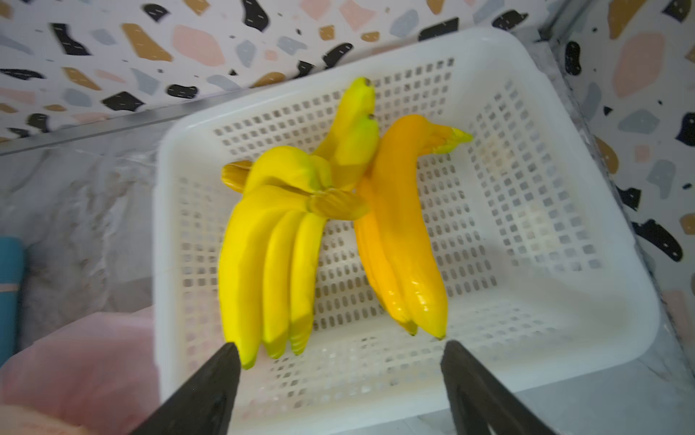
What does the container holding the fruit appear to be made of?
It appears to be made of plastic.
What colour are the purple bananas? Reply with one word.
Yellow
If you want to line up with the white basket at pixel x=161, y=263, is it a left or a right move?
left
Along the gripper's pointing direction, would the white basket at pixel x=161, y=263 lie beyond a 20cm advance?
No
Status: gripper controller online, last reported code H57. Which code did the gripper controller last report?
Code H57
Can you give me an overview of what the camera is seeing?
Two bunches of toy-looking bananas lie in a container with perforated sides, on a grey marbled surface. Behind it is a pale backdrop with a terrazzo pattern of colourful patches. Dark gripper fingers show at the bottom edge, and there is something pale pink at the lower left.
